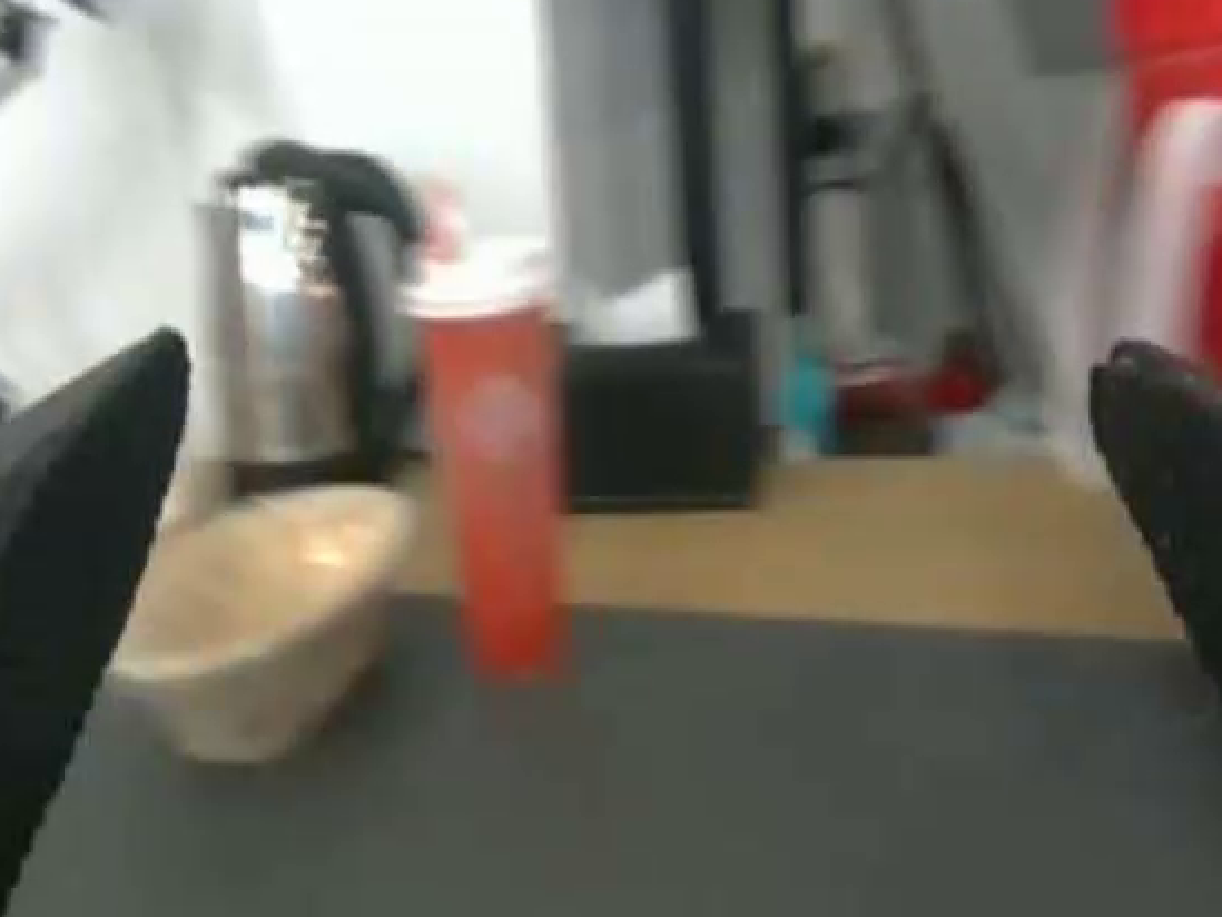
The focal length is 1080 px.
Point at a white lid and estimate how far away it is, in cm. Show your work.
Pixel: (504, 274)
Opposite edges: (409, 283), (551, 272)
Span in pixels = √((551 − 409)² + (283 − 272)²) = 142 px
Real span ≈ 8.0 cm
Distance from the camera = focal length × real span ÷ span in pixels = 1080 × 8.0 ÷ 142 = 60.8 cm
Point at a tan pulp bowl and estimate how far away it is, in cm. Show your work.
Pixel: (214, 590)
Opposite edges: (209, 760), (306, 490)
Span in pixels = √((306 − 209)² + (760 − 490)²) = 287 px
Real span ≈ 17.1 cm
Distance from the camera = focal length × real span ÷ span in pixels = 1080 × 17.1 ÷ 287 = 64.3 cm
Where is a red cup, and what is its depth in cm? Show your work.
Pixel: (490, 341)
Opposite edges: (436, 469), (559, 451)
Span in pixels = √((559 − 436)² + (469 − 451)²) = 124 px
Real span ≈ 7.2 cm
Distance from the camera = focal length × real span ÷ span in pixels = 1080 × 7.2 ÷ 124 = 62.7 cm
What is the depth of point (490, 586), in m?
0.635
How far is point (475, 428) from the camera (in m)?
0.610
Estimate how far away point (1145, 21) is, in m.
0.401
